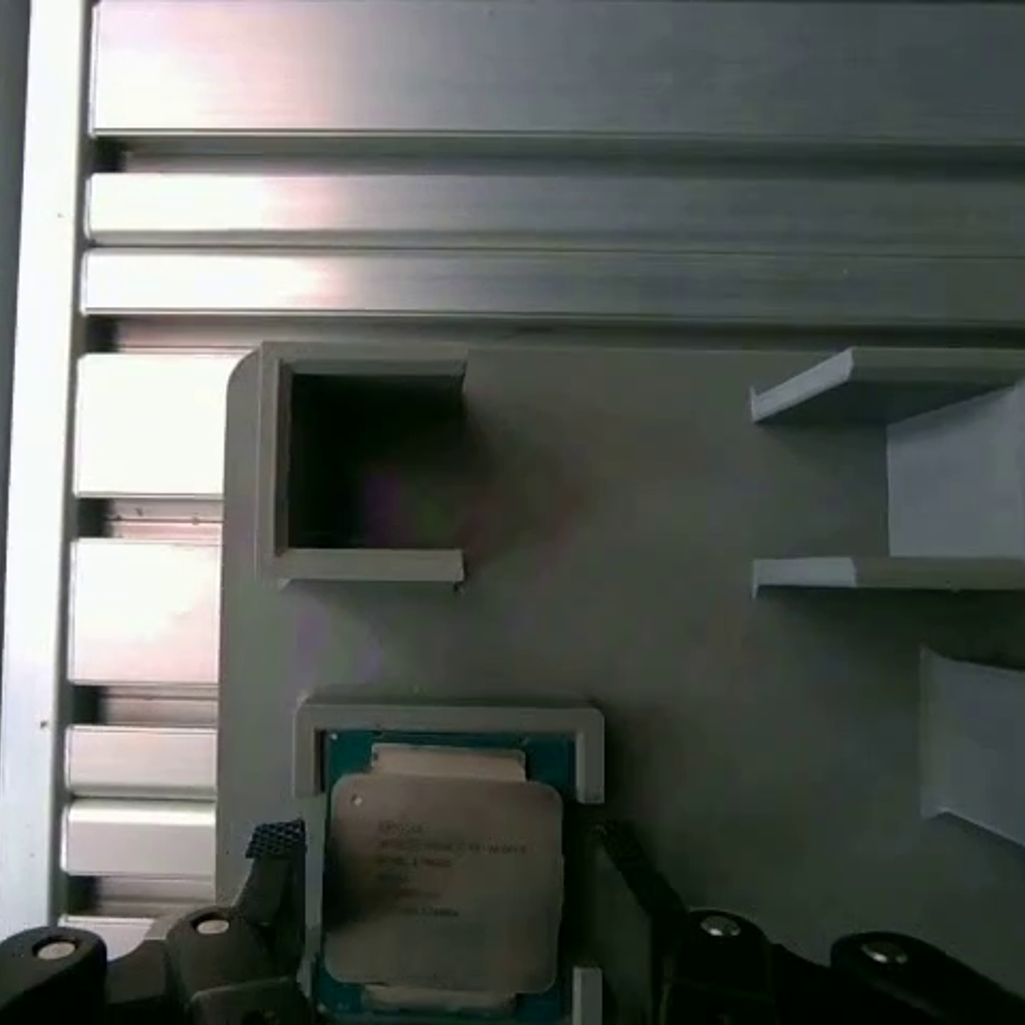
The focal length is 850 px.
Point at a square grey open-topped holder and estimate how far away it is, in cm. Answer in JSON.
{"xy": [966, 415], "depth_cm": 14.7}
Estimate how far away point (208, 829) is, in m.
0.177
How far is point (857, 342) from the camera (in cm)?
18.0
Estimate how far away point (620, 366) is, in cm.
17.4
